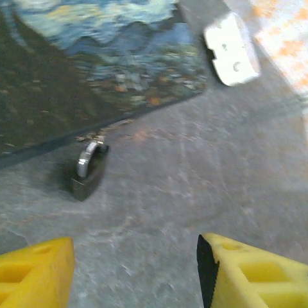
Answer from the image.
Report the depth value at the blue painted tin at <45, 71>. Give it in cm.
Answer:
8.6 centimetres.
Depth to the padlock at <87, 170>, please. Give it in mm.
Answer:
144 millimetres.
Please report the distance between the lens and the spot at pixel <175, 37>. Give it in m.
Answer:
0.157 metres.
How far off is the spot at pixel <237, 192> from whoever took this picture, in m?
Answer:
0.336 metres.
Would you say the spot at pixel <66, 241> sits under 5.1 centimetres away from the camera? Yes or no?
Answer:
No.
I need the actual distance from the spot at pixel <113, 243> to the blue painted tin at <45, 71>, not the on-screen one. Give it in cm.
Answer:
13.2 centimetres.
